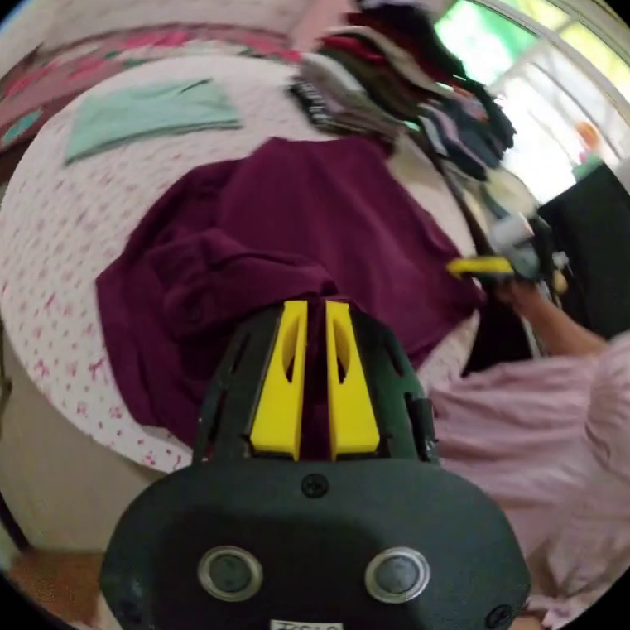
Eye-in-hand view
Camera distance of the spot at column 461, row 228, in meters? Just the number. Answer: 0.627
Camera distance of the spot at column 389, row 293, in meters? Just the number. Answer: 0.373
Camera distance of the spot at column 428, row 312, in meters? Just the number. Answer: 0.409
